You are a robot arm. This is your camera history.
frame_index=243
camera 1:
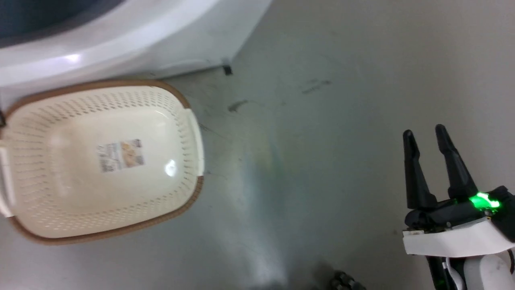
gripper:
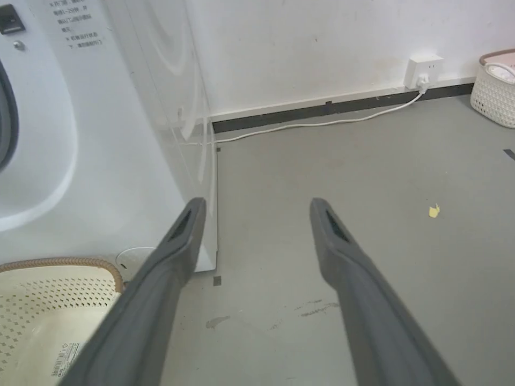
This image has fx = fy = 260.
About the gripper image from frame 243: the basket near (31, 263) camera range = 16.6 inches
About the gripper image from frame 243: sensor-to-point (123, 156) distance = 12.0 inches
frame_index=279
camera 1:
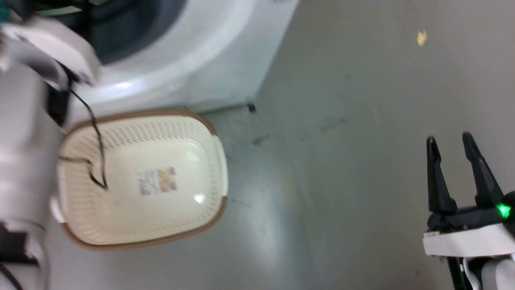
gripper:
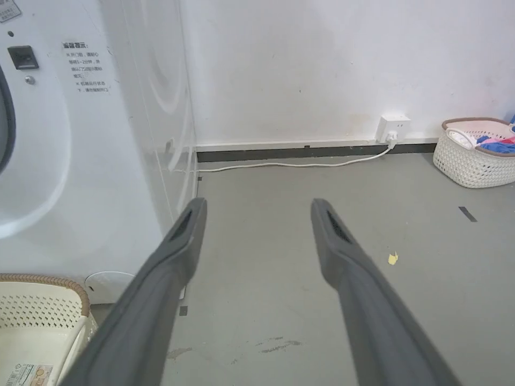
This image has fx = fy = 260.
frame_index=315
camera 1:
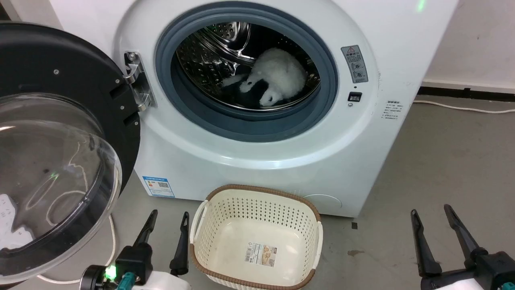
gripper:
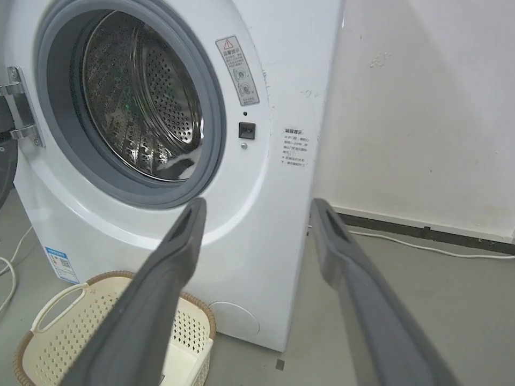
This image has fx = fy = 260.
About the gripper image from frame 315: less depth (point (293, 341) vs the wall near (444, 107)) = Point (293, 341)
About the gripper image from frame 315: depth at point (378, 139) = 31.7 inches
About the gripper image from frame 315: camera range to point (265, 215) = 15.0 inches
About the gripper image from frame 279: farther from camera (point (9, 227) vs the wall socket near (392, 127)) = The wall socket near (392, 127)
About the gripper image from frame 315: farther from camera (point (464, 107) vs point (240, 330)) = Point (464, 107)
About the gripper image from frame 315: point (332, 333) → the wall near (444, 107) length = 26.4 inches
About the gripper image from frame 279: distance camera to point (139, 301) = 2.6 inches
